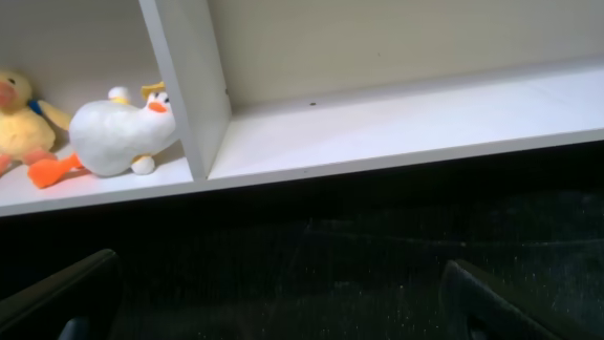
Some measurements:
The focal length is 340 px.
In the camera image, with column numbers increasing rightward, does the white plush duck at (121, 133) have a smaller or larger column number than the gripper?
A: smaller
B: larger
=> A
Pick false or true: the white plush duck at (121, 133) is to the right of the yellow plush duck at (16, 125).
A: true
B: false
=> A
